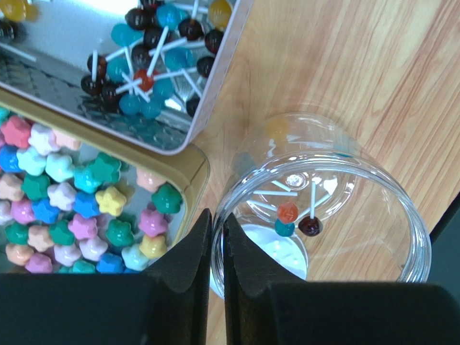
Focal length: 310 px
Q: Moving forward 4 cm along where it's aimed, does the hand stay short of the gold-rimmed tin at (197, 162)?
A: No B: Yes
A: B
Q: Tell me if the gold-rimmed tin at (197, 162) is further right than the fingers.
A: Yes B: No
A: B
